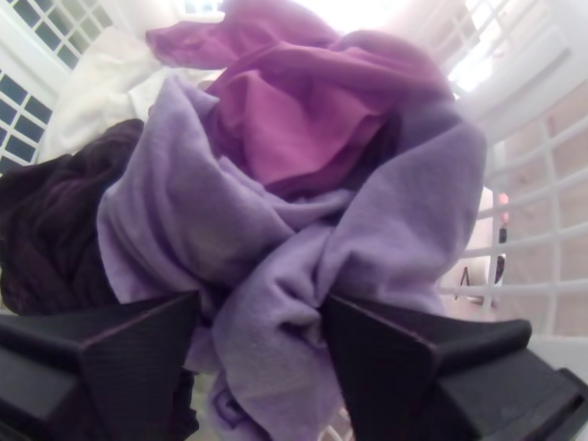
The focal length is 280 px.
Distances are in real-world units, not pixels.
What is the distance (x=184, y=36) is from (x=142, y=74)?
0.056 metres

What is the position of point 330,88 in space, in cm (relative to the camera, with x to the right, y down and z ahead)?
(1.9, -6.2, 12.3)

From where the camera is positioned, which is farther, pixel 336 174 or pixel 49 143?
pixel 49 143

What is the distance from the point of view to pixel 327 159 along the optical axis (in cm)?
11.6

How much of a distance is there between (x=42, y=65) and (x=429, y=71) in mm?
292

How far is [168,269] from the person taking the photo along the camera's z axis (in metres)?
0.094

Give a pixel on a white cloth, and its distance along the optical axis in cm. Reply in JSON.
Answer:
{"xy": [93, 89], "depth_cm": 18.5}

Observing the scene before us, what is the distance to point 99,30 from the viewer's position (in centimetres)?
18.5

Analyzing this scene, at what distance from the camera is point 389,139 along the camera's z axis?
0.417 ft

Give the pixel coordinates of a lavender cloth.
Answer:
(278, 213)

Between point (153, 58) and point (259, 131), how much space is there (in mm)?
198

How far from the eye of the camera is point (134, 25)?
0.211 metres

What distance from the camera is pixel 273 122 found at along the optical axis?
118 mm

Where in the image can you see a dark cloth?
(58, 229)

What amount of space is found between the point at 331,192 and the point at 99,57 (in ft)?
0.848

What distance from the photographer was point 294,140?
11.8 centimetres

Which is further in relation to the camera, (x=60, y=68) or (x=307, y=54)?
(x=60, y=68)

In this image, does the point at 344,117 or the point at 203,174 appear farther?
the point at 344,117

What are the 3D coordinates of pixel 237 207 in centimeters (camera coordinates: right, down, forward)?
(-1.9, -0.4, 9.1)

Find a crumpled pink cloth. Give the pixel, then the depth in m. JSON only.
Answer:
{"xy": [309, 107], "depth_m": 0.127}

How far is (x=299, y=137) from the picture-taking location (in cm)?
12.0
